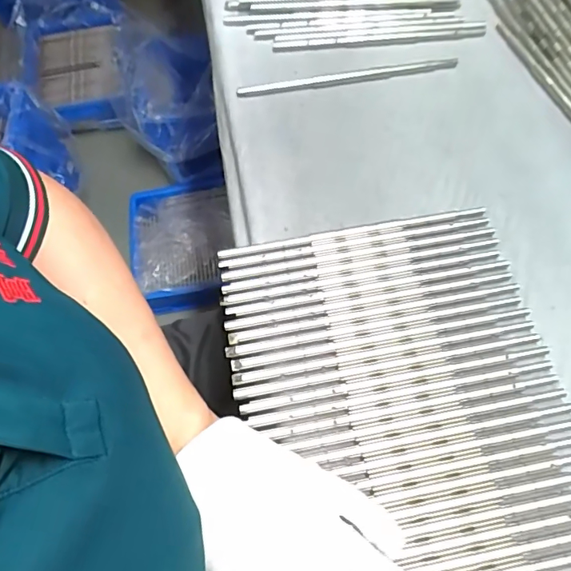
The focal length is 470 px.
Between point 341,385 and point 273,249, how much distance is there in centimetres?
11.8

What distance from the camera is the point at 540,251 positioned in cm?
36.7

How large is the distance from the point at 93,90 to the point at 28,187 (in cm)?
120.4

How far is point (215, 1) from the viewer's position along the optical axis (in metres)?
0.504

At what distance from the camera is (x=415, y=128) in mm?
412

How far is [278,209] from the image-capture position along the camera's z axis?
390mm

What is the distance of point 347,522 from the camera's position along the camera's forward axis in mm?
266

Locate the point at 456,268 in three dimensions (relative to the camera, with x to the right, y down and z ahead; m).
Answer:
(0.129, -0.013, 0.359)

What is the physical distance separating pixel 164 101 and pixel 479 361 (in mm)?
1120

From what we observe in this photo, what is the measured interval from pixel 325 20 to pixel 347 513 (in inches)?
17.70

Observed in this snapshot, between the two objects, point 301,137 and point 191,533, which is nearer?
point 191,533

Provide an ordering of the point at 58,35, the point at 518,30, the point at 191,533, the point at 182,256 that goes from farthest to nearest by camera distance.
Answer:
the point at 58,35 → the point at 182,256 → the point at 518,30 → the point at 191,533

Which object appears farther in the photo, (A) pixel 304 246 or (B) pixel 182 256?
(B) pixel 182 256

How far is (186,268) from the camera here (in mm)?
1091

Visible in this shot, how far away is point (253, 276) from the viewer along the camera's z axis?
36.1 centimetres

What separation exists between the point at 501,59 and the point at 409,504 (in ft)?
1.339

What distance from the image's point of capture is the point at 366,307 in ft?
1.138

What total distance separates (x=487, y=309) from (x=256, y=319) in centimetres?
16.8

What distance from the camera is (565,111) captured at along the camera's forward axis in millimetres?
423

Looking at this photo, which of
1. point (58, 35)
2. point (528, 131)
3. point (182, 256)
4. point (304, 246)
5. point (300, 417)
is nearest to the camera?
point (300, 417)

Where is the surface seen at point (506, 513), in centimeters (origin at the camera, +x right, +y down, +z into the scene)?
(13.2, 13.6, 28.3)

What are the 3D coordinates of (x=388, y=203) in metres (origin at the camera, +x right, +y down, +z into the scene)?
(0.083, -0.066, 0.383)
